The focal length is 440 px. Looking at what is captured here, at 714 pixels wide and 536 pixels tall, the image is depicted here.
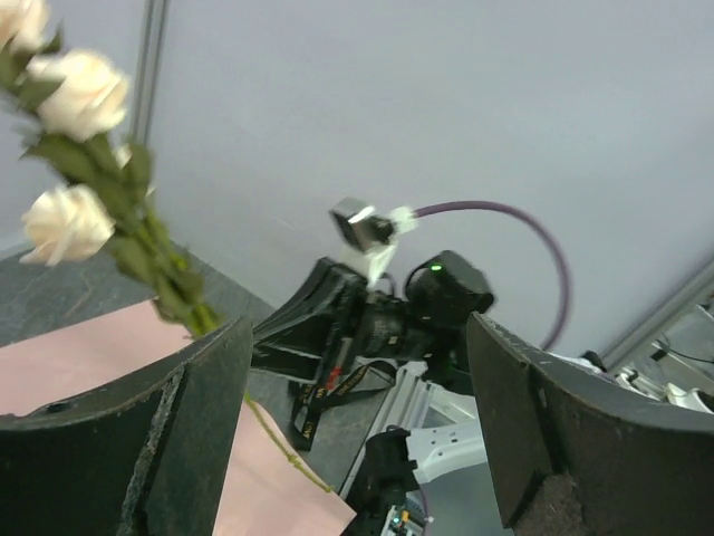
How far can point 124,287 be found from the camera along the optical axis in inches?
32.20

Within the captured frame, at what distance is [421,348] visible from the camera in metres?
0.434

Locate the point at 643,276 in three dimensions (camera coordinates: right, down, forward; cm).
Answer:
(45.6, 1.1, 70.4)

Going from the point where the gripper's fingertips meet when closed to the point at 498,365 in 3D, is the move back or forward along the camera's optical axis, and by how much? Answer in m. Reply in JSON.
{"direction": "back", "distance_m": 0.036}

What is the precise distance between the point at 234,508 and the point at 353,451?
0.221 metres

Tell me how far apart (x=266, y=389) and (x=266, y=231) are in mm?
327

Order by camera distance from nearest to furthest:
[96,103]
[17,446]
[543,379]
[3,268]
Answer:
1. [17,446]
2. [543,379]
3. [96,103]
4. [3,268]

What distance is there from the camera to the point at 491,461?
0.121 m

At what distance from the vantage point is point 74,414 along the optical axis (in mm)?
68

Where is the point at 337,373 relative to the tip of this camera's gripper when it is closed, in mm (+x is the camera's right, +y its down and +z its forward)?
(-20, 70, 224)

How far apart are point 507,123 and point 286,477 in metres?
0.644

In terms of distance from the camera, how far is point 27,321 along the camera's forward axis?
0.689 meters

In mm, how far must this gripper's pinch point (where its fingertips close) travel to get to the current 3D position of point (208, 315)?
211

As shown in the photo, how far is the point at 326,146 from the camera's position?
79.0 cm

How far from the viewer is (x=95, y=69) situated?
219 millimetres

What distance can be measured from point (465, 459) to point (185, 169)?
77.5 cm

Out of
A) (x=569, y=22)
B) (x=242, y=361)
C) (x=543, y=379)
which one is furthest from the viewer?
(x=569, y=22)

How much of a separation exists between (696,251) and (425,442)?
50.6 cm

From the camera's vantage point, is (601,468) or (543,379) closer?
(601,468)

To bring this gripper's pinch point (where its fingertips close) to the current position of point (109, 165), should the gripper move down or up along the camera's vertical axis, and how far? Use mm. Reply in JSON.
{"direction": "up", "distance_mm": 76}

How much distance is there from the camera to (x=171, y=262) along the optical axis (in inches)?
11.66

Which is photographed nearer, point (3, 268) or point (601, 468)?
point (601, 468)

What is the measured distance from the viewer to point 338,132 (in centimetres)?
77.0

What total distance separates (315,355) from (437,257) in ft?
0.465

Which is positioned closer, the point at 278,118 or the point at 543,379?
the point at 543,379

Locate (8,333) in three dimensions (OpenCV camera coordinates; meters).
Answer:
(-0.544, 0.097, 0.661)

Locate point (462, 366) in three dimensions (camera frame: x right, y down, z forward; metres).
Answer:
(0.099, 0.097, 0.436)
